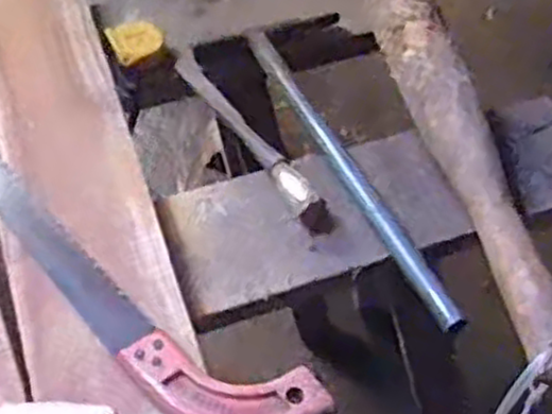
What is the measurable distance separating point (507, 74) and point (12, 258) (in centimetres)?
117.9

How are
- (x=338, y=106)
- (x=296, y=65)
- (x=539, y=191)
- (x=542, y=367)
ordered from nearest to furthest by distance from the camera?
1. (x=542, y=367)
2. (x=539, y=191)
3. (x=296, y=65)
4. (x=338, y=106)

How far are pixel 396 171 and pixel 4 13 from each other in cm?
42.9

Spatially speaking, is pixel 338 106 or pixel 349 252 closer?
pixel 349 252

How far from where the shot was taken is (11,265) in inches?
25.30

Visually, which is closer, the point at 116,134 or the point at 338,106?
the point at 116,134

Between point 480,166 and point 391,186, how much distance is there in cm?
8.7

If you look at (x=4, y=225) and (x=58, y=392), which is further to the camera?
(x=4, y=225)

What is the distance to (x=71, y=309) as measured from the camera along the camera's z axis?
0.615m

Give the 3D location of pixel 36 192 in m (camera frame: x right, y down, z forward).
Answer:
(-0.202, -0.012, 0.684)

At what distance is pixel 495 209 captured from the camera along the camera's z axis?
669 mm

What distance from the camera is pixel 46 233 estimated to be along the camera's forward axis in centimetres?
65.9

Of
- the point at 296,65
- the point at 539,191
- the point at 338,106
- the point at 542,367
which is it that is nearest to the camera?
the point at 542,367

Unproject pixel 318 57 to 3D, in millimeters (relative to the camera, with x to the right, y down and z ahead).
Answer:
(47, -163, 878)

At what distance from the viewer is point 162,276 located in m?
0.634

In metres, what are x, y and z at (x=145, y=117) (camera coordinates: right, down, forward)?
(-0.236, -0.162, 1.466)

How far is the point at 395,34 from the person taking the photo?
2.574ft

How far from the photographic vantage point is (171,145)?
4.700ft

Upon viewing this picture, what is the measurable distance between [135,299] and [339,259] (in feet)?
0.564

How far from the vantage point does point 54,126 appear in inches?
28.63

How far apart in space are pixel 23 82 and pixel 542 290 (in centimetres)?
50.1

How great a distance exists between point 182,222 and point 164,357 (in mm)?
160

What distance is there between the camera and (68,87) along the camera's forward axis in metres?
0.755
